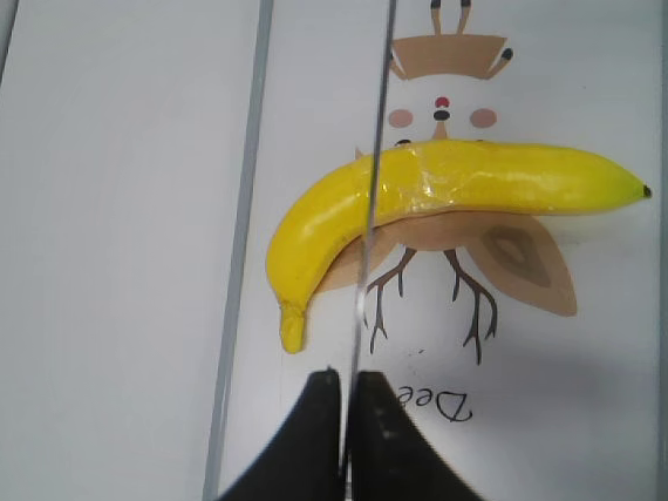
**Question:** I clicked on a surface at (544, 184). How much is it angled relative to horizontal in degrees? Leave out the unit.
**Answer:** 14

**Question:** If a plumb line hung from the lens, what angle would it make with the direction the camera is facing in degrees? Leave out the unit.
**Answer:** 17

